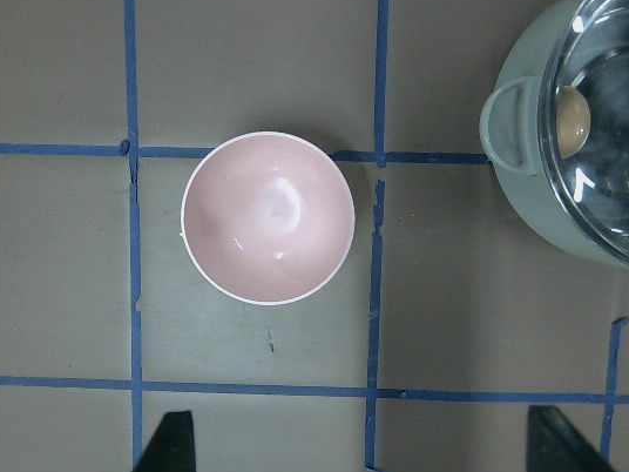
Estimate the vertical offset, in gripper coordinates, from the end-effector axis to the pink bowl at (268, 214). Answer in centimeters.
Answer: Up by 3.3 cm.
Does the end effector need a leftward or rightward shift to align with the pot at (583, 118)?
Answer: Right.
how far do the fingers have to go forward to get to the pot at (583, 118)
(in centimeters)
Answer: 29.3 cm.
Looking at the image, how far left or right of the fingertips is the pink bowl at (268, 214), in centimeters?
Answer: Left by 5.7 cm.
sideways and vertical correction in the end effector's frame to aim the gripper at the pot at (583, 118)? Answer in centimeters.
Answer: Right by 20.6 cm; up by 11.7 cm.
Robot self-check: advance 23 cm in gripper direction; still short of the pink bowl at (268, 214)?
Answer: Yes.
